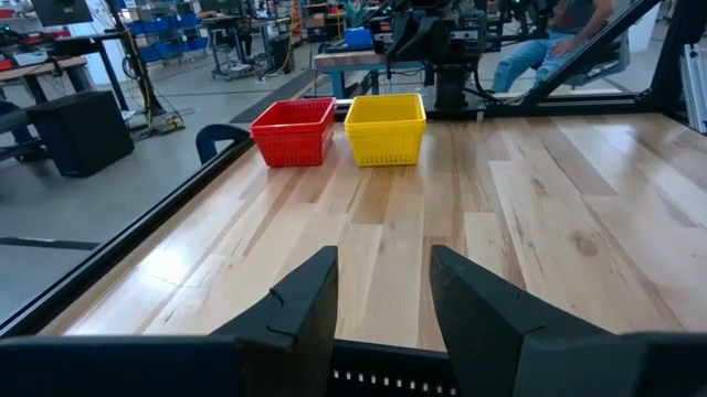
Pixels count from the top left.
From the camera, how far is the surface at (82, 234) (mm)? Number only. 2238
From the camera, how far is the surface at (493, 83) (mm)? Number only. 684
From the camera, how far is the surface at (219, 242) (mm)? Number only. 407
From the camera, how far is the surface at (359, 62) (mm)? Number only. 1723
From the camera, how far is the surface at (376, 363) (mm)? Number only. 219
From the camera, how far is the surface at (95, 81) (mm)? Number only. 3927
